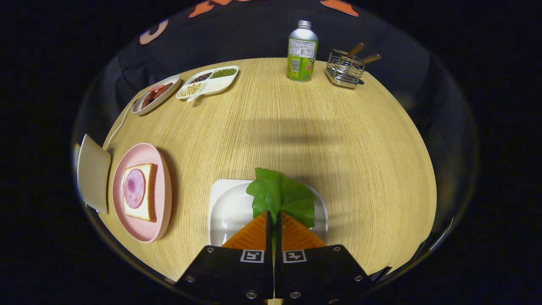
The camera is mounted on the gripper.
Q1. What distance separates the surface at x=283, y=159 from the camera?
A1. 19.5 cm

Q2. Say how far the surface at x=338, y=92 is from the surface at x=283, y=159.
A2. 22.7 cm

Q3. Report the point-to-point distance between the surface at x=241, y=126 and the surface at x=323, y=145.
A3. 13.8 cm

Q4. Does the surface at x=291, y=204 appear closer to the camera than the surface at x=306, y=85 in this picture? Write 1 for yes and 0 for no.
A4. 1

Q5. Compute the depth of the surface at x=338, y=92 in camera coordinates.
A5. 26.2 cm

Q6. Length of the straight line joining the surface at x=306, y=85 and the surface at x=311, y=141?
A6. 17.4 cm

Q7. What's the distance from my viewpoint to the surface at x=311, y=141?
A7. 20.5 cm

